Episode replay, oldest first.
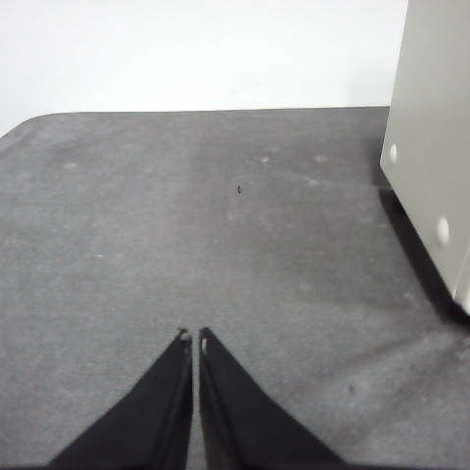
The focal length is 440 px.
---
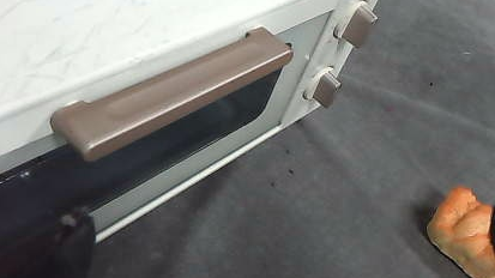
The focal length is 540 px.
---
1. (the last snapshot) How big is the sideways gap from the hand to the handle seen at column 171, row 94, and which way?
Left 62 mm
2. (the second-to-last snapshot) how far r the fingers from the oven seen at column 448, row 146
234 mm
